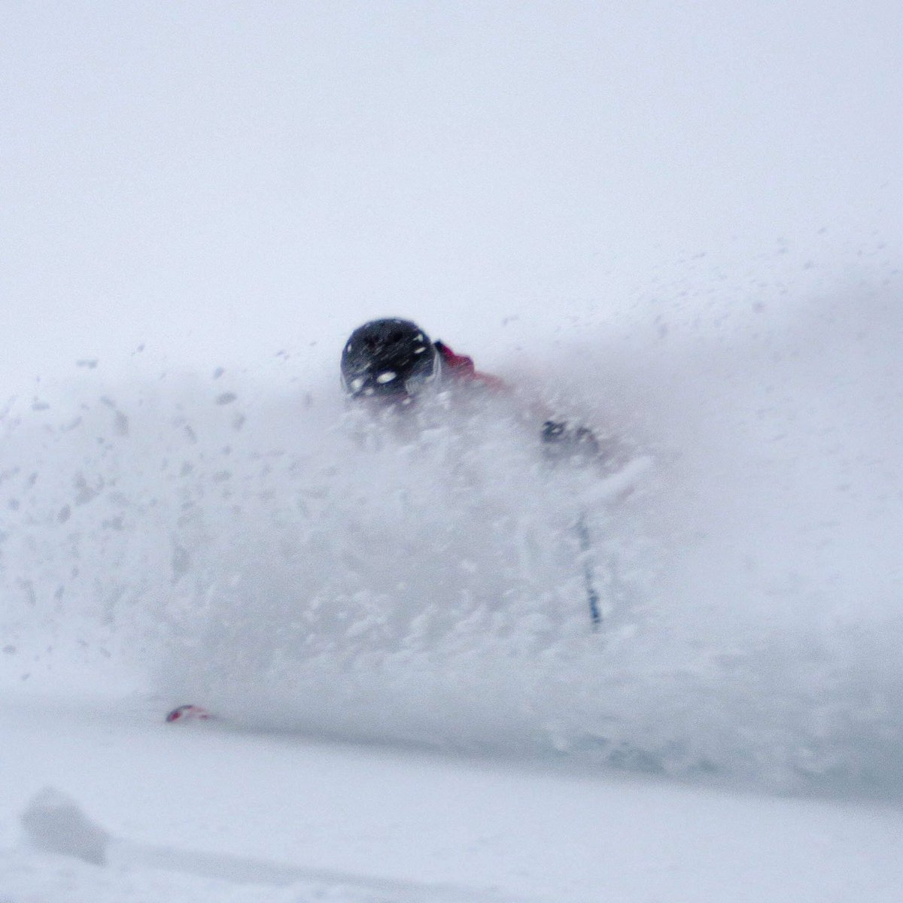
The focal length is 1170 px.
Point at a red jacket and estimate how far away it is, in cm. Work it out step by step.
Position in the image: (466, 369)
Edge pixels: (434, 343), (503, 388)
Apparent span = sqrt((503 - 434)^2 + (388 - 343)^2) = 82 px
Physical span ≈ 22.2 cm
Distance = focal length * physical span / apparent span = 1170 * 22.2 / 82 = 316.8 cm
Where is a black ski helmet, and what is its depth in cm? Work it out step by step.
Position in the image: (388, 360)
Edge pixels: (342, 366), (438, 353)
Apparent span = sqrt((438 - 342)^2 + (366 - 353)^2) = 97 px
Physical span ≈ 24.7 cm
Distance = focal length * physical span / apparent span = 1170 * 24.7 / 97 = 297.9 cm
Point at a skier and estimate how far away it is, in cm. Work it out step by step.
Position in the image: (433, 371)
Edge pixels: (346, 342), (608, 456)
Apparent span = sqrt((608 - 346)^2 + (456 - 342)^2) = 286 px
Physical span ≈ 72.3 cm
Distance = focal length * physical span / apparent span = 1170 * 72.3 / 286 = 295.8 cm
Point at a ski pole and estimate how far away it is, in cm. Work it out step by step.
Position in the image: (588, 573)
Edge pixels: (581, 514), (597, 631)
Apparent span = sqrt((597 - 581)^2 + (631 - 514)^2) = 118 px
Physical span ≈ 25.6 cm
Distance = focal length * physical span / apparent span = 1170 * 25.6 / 118 = 253.8 cm
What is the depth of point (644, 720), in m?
2.173
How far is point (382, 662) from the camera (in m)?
2.394
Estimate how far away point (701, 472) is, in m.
3.356
